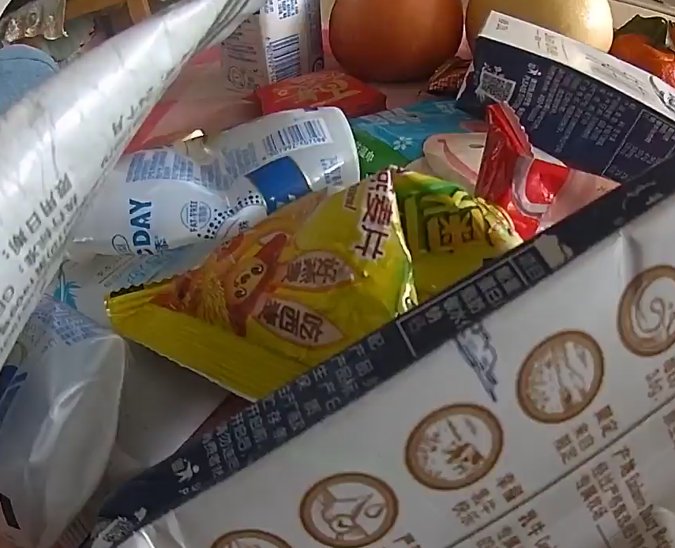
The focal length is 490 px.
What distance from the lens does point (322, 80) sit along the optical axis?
0.204 m

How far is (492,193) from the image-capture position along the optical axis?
0.108 metres

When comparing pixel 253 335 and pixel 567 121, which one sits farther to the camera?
pixel 567 121

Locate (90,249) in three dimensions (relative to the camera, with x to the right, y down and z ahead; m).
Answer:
(-0.076, -0.009, 0.135)

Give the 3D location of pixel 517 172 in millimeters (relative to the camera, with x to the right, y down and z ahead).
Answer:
(40, -24, 105)

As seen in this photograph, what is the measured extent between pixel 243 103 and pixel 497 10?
141 mm

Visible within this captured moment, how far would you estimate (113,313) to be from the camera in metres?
0.115

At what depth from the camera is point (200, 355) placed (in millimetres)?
97

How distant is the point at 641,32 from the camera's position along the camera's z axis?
21.5 centimetres

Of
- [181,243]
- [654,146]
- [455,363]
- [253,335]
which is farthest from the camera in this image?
[654,146]

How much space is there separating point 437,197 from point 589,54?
14.2cm

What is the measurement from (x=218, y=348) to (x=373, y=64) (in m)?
0.199

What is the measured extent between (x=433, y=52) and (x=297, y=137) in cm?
13.6

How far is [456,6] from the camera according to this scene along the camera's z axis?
22.8 centimetres

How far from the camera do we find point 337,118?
14.2cm

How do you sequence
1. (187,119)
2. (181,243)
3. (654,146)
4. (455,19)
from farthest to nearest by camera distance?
(187,119), (455,19), (654,146), (181,243)

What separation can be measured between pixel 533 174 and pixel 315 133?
0.211 feet

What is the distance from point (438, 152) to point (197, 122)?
0.485ft

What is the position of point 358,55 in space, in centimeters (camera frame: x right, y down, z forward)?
(0.8, -11.7, 24.2)

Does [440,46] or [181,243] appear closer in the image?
[181,243]

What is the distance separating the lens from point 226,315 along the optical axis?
3.75 inches

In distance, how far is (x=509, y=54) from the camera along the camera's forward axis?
149 millimetres

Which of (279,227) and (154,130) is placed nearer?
(279,227)
